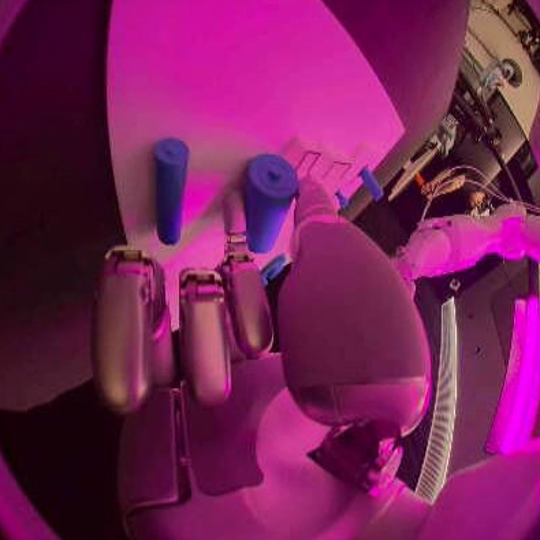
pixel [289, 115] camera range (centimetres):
9.8
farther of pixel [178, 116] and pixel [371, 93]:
pixel [371, 93]
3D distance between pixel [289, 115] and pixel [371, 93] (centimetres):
9.4
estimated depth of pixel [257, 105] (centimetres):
8.1
